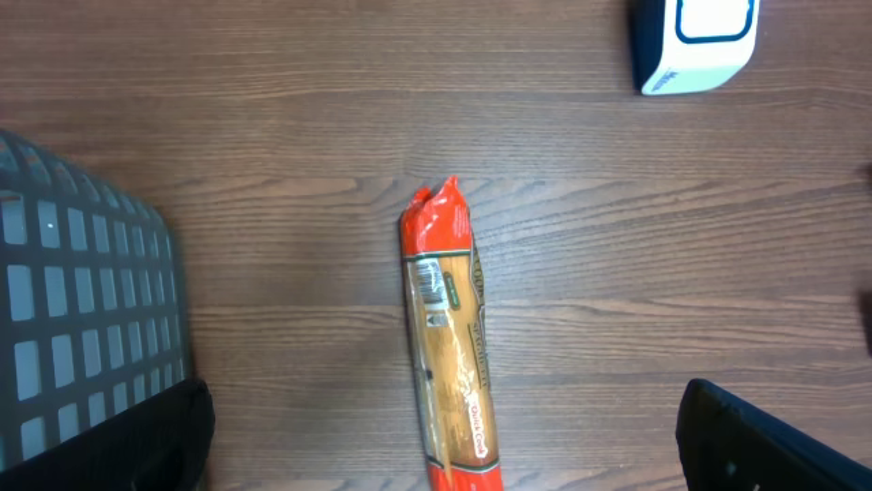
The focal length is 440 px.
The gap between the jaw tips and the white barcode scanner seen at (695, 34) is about 44.0 centimetres.
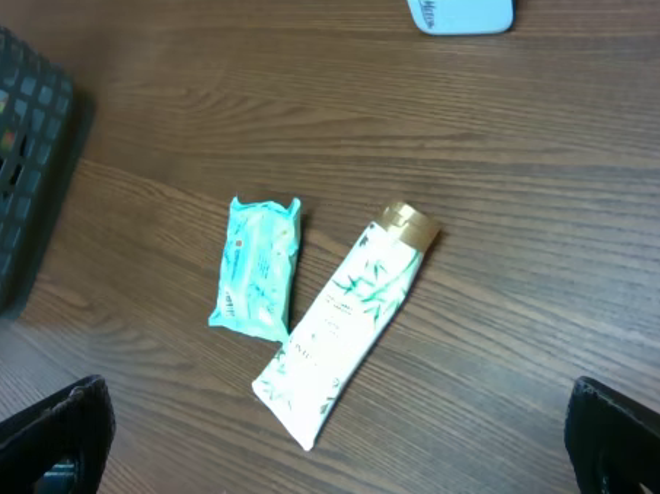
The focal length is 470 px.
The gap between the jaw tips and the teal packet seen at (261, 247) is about 34.4 centimetres.
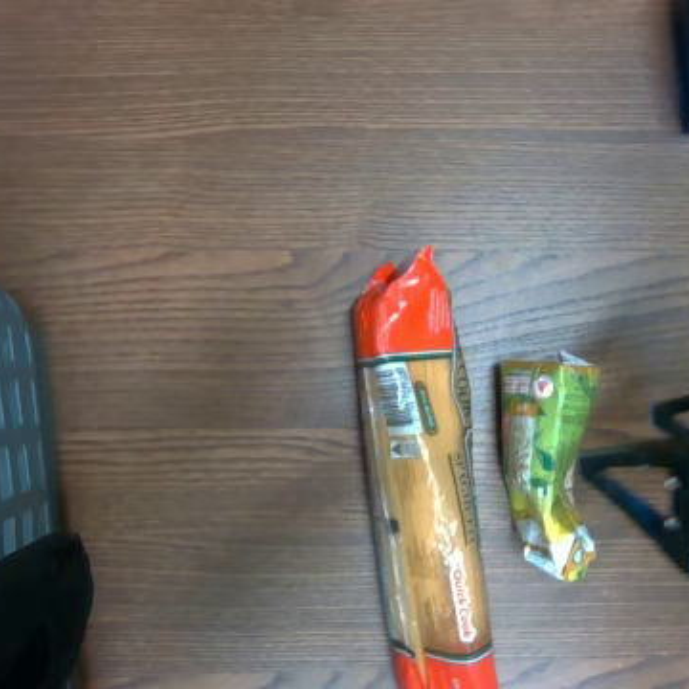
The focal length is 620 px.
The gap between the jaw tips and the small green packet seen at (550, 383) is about 29.6 centimetres.
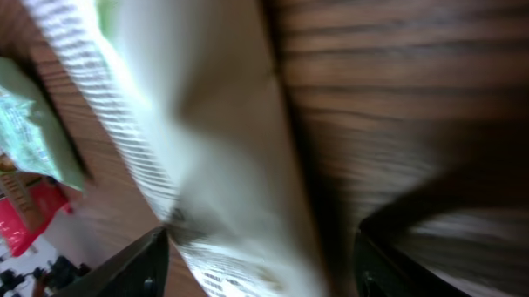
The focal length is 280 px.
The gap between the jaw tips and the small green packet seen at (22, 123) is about 22.0 centimetres.
